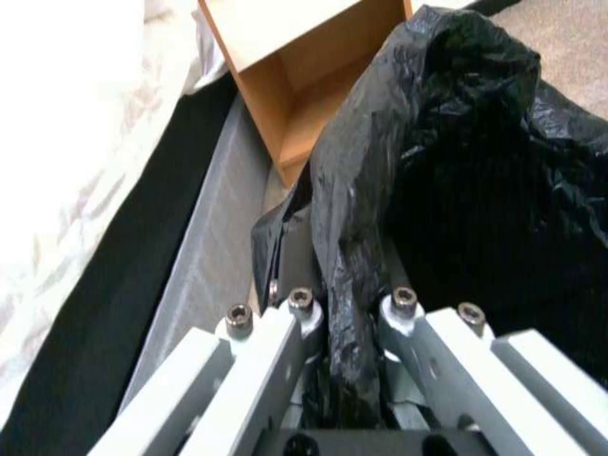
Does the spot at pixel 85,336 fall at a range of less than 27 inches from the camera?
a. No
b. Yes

b.

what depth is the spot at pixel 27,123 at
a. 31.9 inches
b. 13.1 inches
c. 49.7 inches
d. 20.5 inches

b.

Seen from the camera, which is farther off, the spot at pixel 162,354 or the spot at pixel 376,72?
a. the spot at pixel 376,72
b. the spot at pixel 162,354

b.

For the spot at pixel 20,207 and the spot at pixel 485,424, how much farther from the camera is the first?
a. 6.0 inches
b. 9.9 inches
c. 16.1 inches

b.

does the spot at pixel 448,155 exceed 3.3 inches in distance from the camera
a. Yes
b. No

a.

